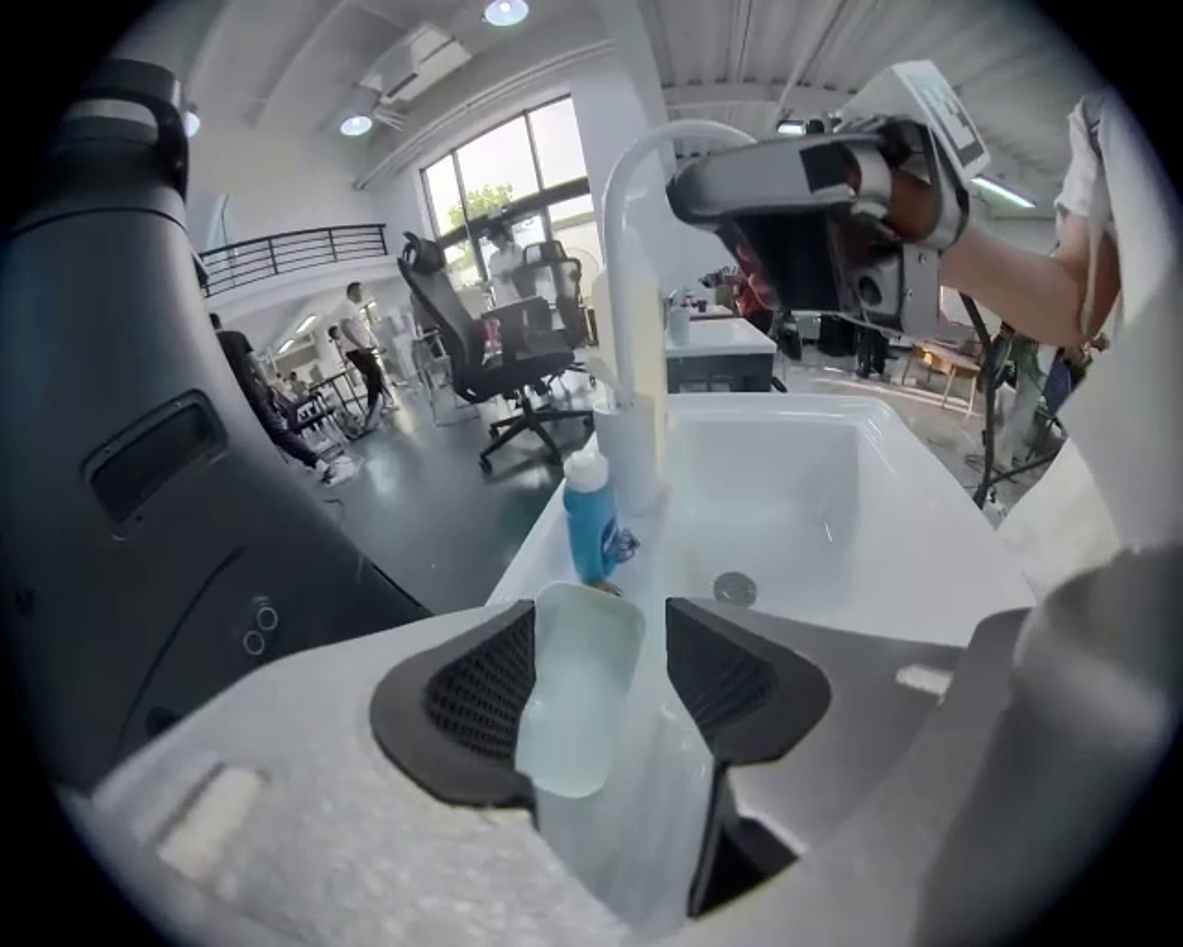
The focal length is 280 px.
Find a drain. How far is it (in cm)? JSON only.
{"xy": [734, 589], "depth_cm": 33.9}
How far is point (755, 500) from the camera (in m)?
0.421
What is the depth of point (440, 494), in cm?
130.2
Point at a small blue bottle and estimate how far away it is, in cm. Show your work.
Location: (586, 516)
Opposite edges: (568, 516), (615, 513)
Apparent span = sqrt((615 - 568)**2 + (516 - 513)**2) = 47 px
Actual span ~ 3.2 cm
Depth = focal length * actual span / apparent span = 280 * 3.2 / 47 = 19.1 cm
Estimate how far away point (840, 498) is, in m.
0.348
